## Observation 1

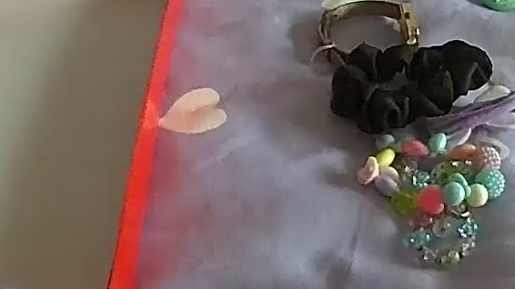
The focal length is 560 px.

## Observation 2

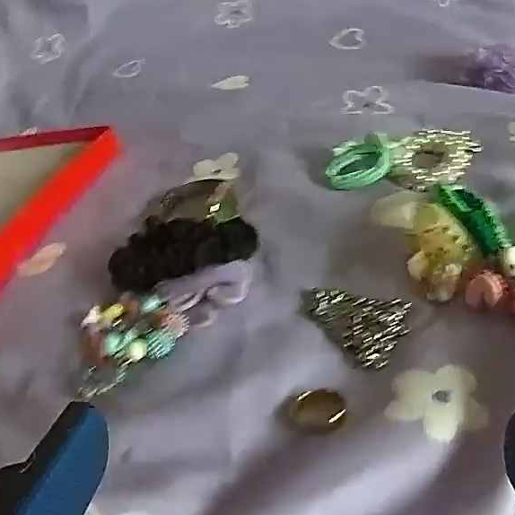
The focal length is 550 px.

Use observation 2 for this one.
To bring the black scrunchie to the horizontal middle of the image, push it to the right.
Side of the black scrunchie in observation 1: right.
